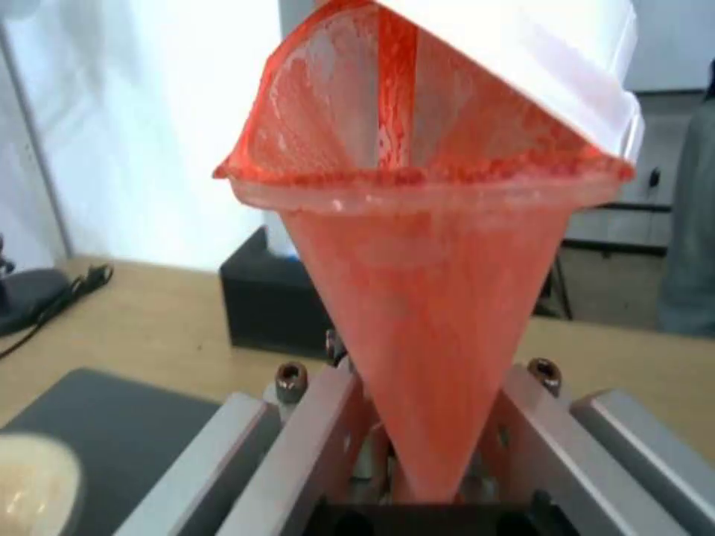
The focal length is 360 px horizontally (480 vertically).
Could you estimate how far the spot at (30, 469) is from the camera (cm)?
29.1 cm

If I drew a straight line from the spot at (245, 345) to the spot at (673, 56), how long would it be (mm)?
2620 mm

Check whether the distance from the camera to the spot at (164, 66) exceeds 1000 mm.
No

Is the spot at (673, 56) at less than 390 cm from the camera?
Yes

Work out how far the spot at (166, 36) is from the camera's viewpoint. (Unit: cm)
58.6 cm

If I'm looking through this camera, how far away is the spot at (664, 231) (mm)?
2426 mm

